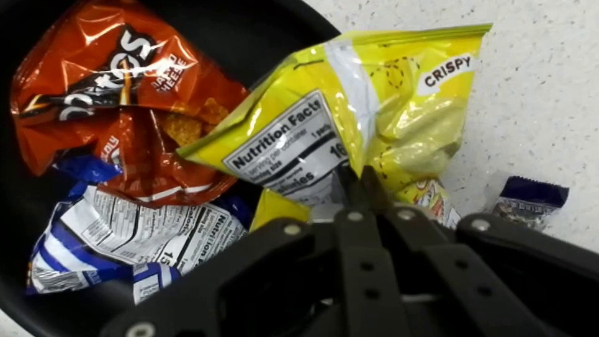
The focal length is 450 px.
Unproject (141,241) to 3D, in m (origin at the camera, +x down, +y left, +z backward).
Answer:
(0.046, 0.099, -0.281)

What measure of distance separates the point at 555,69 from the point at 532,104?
0.92 inches

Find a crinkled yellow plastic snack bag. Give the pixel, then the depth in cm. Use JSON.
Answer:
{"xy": [355, 115], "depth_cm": 15.8}

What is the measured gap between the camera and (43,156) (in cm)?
24.6

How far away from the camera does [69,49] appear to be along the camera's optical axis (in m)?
0.23

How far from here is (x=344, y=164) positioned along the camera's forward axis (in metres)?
0.17

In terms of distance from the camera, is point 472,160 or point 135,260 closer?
point 135,260

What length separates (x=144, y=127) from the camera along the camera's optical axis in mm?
245

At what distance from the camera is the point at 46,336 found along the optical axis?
30.1 cm

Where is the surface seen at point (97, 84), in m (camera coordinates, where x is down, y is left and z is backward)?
(-0.045, 0.110, -0.238)

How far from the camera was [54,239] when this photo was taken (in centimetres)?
27.8

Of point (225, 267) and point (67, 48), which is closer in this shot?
point (225, 267)

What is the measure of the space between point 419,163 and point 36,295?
0.27 metres

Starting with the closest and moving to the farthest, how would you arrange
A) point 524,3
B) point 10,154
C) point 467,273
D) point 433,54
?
point 467,273 < point 433,54 < point 524,3 < point 10,154

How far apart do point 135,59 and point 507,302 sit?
0.22 meters

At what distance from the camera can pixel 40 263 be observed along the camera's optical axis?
0.28 meters

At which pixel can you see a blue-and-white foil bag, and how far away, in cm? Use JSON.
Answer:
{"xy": [120, 228], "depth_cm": 28.5}

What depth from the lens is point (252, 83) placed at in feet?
0.92

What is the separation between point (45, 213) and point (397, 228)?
28.6 cm
